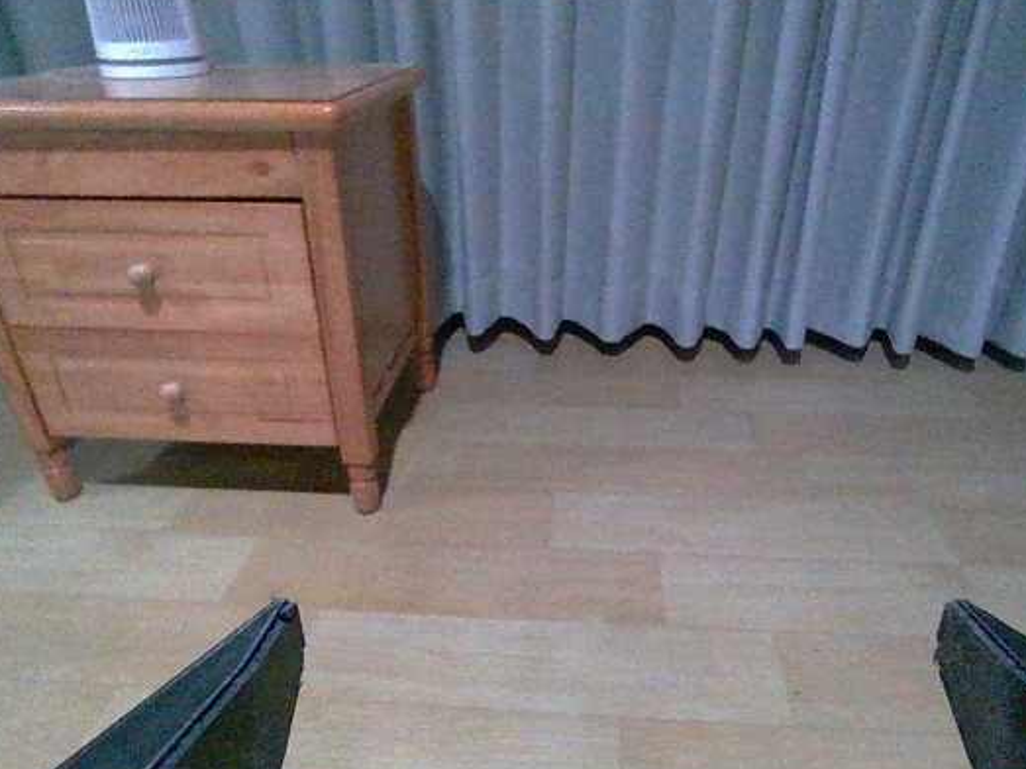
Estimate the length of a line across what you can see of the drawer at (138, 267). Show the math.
Physical size ≈ 14.3 cm
Edges: (138, 328), (140, 201)
Size in the image = sqrt((140 - 138)^2 + (328 - 201)^2) = 127 px
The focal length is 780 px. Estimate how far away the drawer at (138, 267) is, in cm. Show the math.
Distance = focal length * physical size / size in the image = 780 * 14.3 / 127 = 87.8 cm
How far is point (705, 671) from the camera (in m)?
0.810
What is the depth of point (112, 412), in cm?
93.7
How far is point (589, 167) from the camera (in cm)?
126.6
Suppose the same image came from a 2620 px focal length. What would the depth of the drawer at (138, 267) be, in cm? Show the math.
Distance = focal length * physical size / size in the image = 2620 * 14.3 / 127 = 295.0 cm
